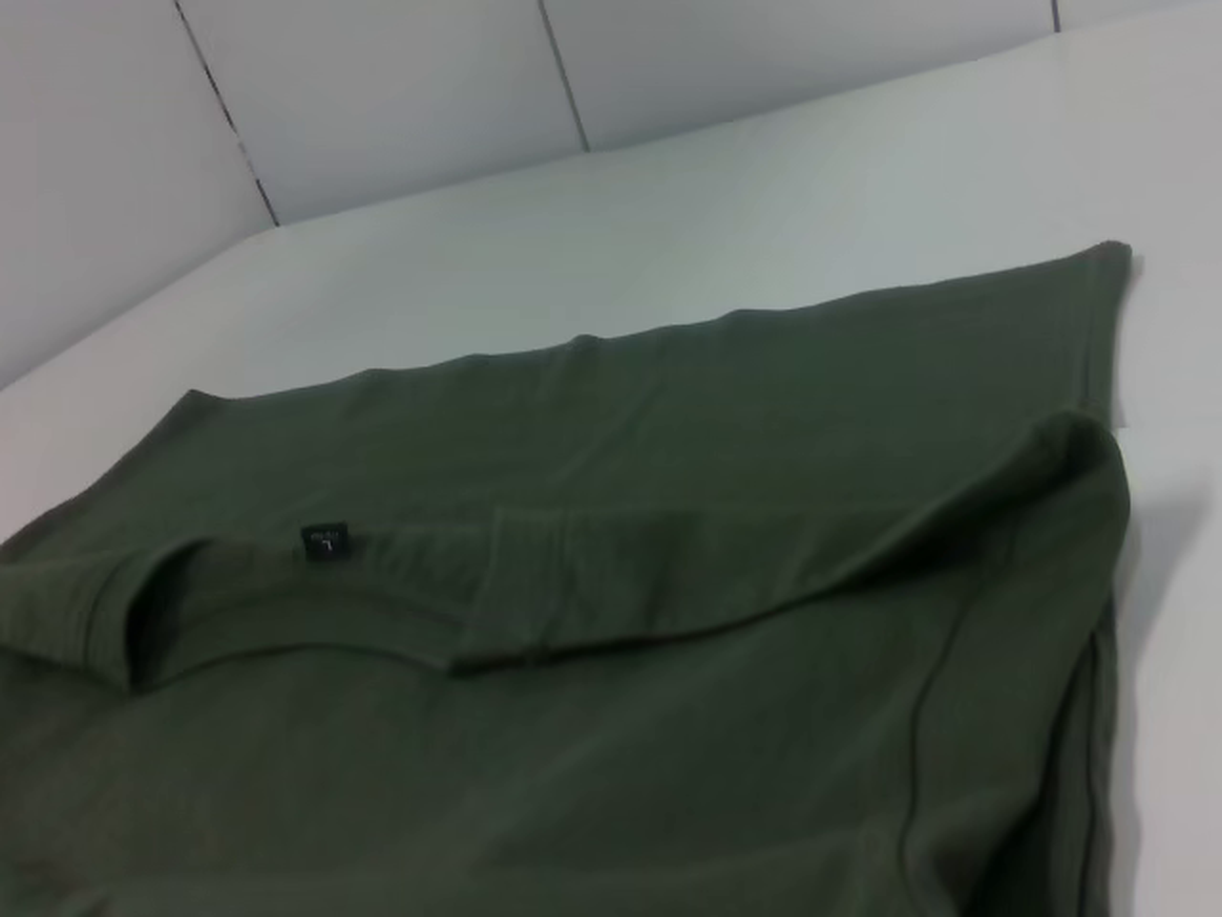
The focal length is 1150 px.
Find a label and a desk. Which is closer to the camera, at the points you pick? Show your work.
Label: pixel (327, 543), depth ~ 40.9 cm
Desk: pixel (764, 211), depth ~ 71.5 cm
Compare the depths: 40.9 < 71.5
Closer to the camera: label
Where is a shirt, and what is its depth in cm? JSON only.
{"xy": [631, 765], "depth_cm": 29.9}
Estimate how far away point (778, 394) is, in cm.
47.4
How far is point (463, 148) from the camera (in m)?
1.077
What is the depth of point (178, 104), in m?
1.125
